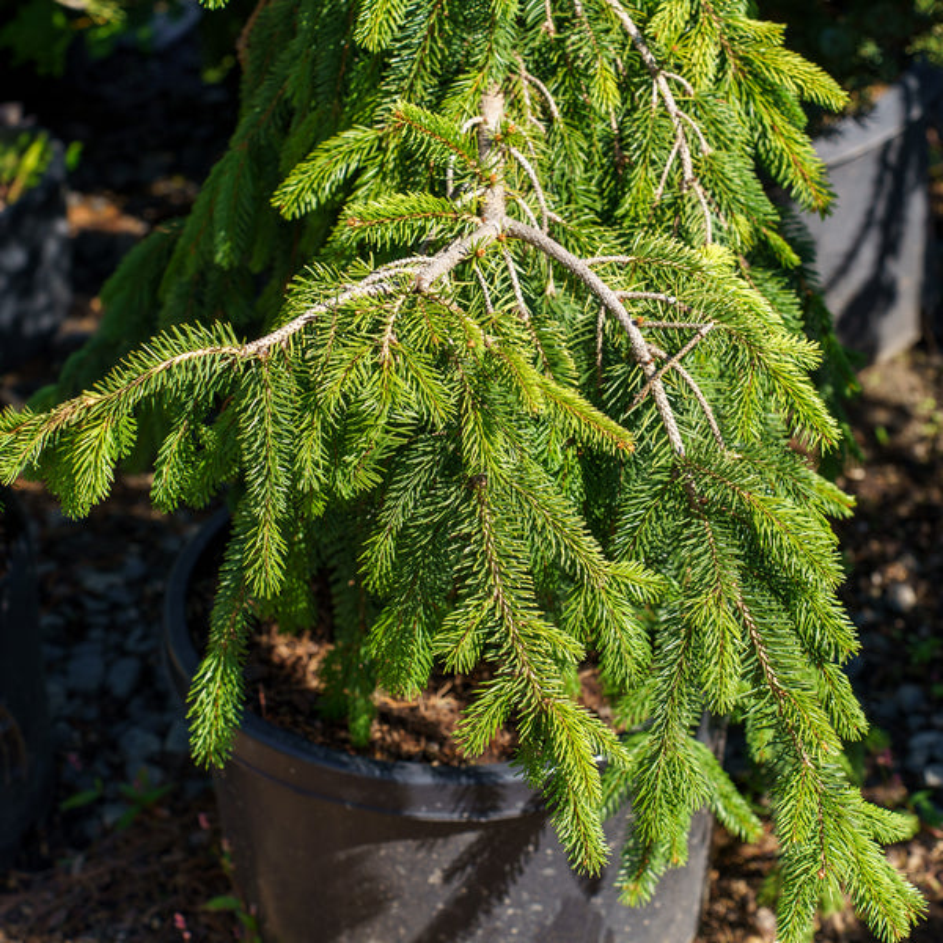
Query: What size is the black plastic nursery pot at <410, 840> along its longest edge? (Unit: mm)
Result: 401
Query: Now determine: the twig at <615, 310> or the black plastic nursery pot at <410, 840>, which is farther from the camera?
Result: black plastic nursery pot
